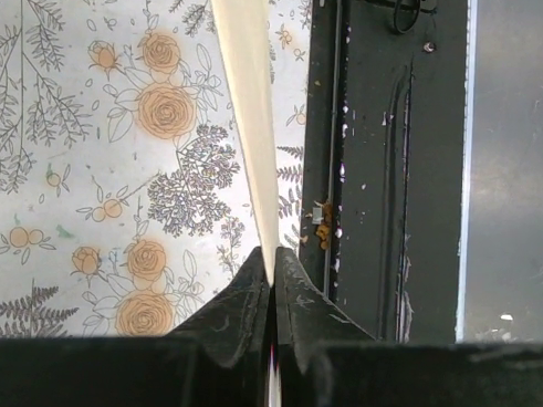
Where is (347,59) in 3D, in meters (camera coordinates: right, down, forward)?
(0.062, -0.118, 0.385)

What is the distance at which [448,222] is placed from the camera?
41.3cm

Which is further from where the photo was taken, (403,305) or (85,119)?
(403,305)

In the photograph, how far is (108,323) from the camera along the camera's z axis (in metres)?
0.328

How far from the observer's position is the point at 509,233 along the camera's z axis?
437mm

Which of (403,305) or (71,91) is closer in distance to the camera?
(71,91)

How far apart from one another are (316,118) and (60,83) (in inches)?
7.47

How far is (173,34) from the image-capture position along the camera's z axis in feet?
1.120

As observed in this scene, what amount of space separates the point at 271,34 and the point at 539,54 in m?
0.273

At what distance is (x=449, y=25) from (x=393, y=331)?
0.270m

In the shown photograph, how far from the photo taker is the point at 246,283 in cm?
10.9

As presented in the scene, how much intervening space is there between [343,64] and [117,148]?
0.190 m

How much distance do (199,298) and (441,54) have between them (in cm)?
29.0

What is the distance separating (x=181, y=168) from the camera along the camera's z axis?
34.4 centimetres

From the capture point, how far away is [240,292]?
10.2 centimetres

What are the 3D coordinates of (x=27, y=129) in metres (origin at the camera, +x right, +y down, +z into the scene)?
(-0.160, -0.048, 0.312)

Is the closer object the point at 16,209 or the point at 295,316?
the point at 295,316

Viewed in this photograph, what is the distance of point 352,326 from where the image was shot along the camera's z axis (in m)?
0.081

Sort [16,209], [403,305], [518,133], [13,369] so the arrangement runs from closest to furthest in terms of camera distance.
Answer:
1. [13,369]
2. [16,209]
3. [403,305]
4. [518,133]

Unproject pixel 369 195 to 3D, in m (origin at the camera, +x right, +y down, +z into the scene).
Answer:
(0.081, -0.007, 0.392)

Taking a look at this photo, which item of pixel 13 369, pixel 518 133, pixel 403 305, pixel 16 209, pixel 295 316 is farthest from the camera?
pixel 518 133

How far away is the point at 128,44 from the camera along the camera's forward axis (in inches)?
13.07

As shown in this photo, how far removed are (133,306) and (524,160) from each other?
0.371 metres
